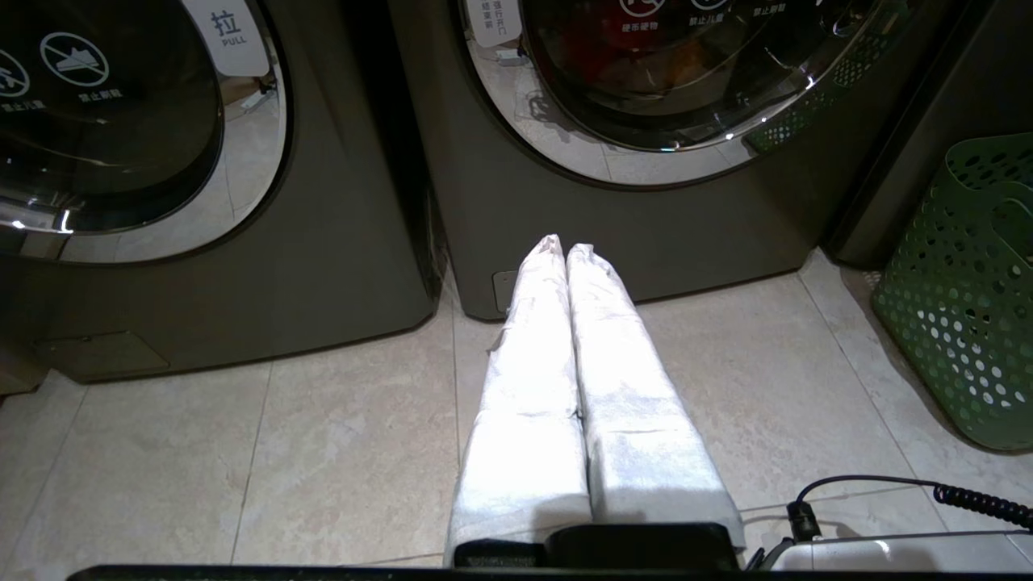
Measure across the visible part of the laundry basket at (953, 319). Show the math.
Real span: about 40.7 cm
Edge pixels: (953, 147), (953, 420)
Span in pixels = 420 - 147 = 273 px
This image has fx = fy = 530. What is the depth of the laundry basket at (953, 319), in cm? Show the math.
Distance from the camera = focal length * real span / span in pixels = 530 * 40.7 / 273 = 79.0 cm
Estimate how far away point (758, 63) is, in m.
0.660
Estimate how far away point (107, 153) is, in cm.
63.8
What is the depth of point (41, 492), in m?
0.900
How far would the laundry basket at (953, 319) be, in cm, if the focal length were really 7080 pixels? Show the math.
Distance from the camera = focal length * real span / span in pixels = 7080 * 40.7 / 273 = 1055.5 cm
